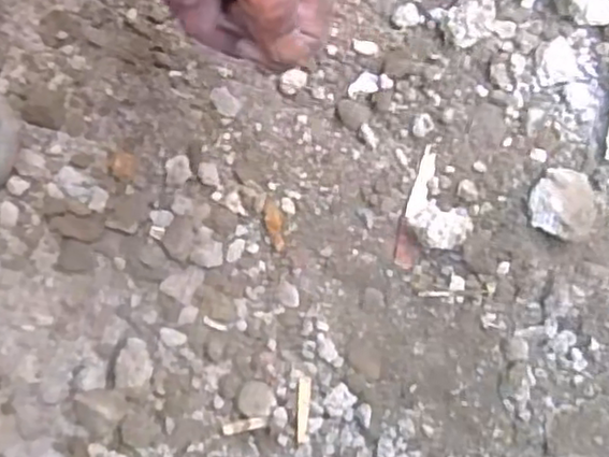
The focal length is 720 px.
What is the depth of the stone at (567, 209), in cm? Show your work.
Opposite edges: (562, 168), (562, 240)
True size ≈ 5.2 cm
Size in pixels = 240 - 168 = 72 px
Depth = focal length · true size / size in pixels = 720 · 5.2 / 72 = 52.0 cm
